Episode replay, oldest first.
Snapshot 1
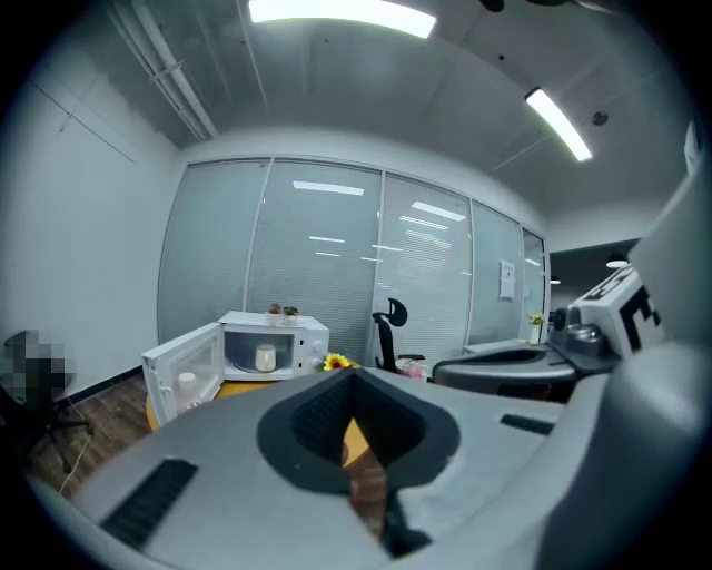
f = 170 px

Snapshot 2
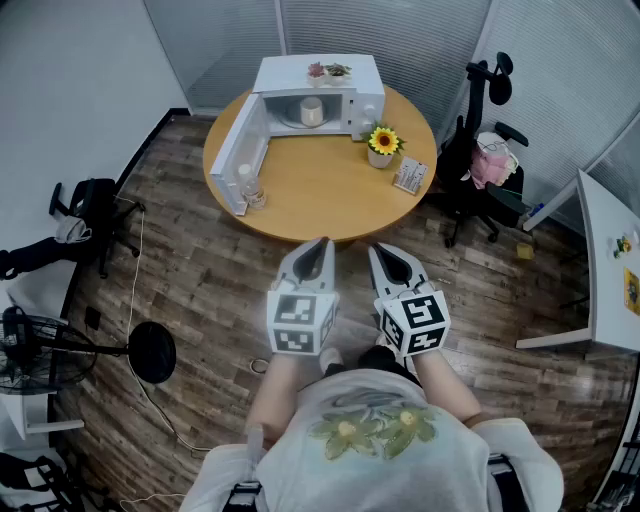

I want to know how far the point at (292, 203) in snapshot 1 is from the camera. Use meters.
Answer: 1.36 metres
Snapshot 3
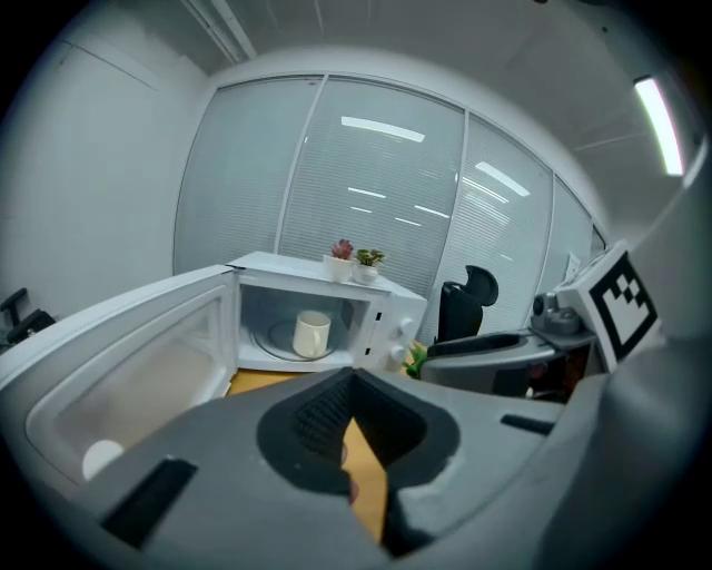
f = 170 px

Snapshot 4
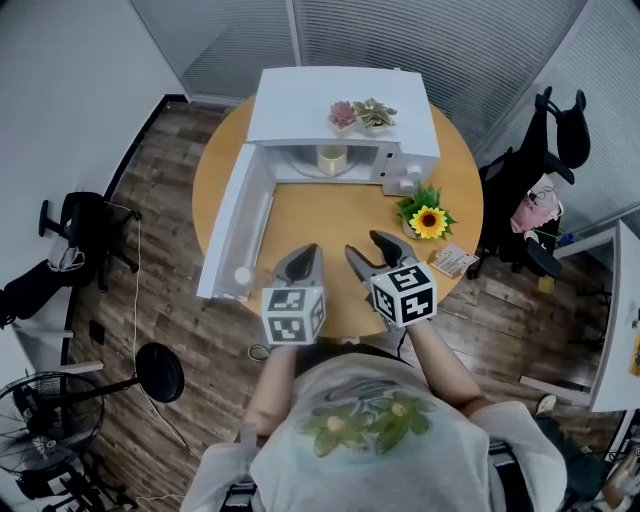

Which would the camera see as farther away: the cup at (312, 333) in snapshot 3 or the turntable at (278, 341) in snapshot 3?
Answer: The turntable
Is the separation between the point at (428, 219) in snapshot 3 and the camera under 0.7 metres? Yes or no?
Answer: No
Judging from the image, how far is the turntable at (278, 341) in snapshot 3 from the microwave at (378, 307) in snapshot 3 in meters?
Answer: 0.29 metres
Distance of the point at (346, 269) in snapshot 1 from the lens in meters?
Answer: 1.41 metres
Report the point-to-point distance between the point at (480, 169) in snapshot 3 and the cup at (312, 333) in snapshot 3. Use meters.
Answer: 1.50 metres
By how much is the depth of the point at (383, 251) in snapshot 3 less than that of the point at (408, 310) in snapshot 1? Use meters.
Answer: 0.43 metres
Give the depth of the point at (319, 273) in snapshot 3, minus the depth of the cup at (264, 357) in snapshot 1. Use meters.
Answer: -0.22 metres
